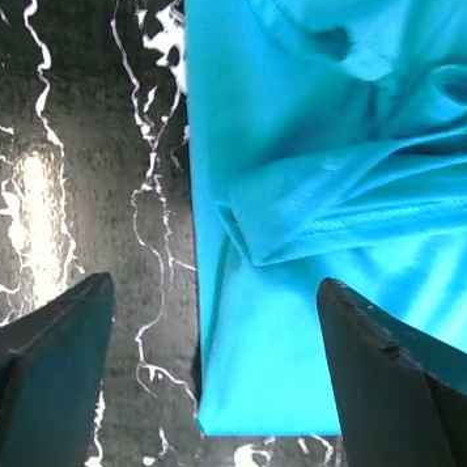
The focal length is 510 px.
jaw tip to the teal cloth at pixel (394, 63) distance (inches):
5
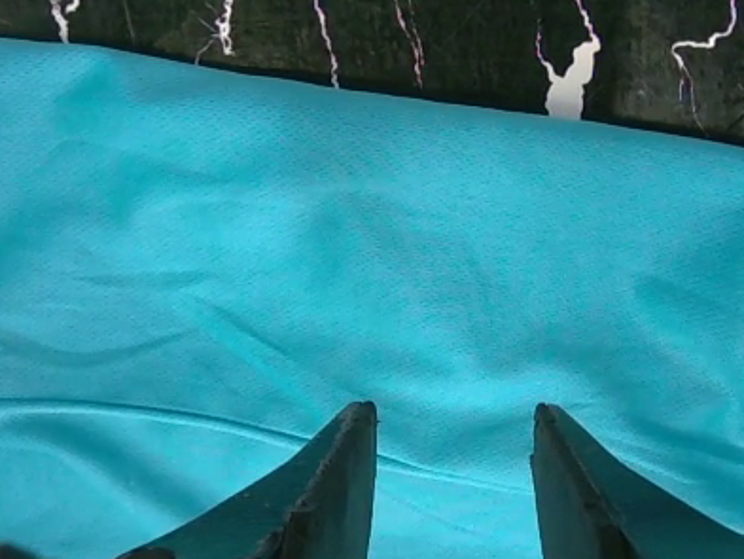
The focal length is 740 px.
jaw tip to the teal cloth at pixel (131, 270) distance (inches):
5
